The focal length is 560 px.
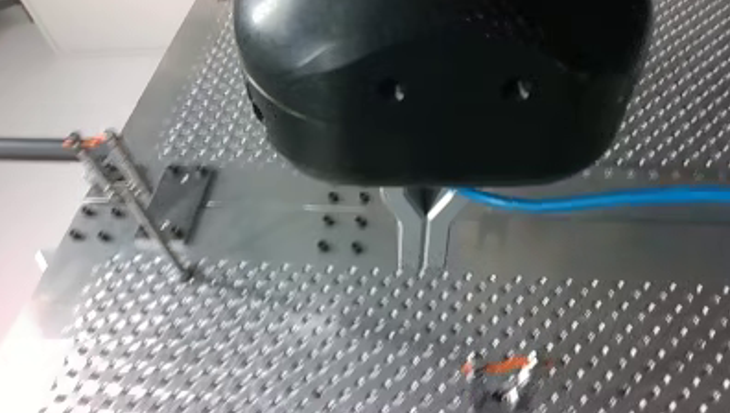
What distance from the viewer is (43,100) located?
1.85m

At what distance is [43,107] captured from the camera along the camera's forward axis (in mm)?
1823

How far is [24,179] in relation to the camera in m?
1.62

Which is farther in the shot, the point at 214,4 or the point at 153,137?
the point at 214,4

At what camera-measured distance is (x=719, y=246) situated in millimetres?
461

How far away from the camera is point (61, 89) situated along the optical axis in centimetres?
187.7

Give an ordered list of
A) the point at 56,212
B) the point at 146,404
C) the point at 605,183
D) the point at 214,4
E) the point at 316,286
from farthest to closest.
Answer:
1. the point at 56,212
2. the point at 214,4
3. the point at 605,183
4. the point at 316,286
5. the point at 146,404

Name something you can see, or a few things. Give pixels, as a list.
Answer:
- blue cable (607, 200)

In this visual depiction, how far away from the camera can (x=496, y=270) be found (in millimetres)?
469

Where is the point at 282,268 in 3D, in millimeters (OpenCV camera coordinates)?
(-72, 55, 494)

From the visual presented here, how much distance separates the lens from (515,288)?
455 mm

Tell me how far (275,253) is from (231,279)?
0.145 feet

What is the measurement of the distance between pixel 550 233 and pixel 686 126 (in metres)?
0.20

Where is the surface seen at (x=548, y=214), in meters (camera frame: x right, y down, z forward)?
(0.165, 0.007, 0.501)

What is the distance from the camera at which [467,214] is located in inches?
20.12

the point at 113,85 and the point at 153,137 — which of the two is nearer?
the point at 153,137

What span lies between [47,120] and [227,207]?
1.52m

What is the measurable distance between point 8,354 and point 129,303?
10.1 centimetres
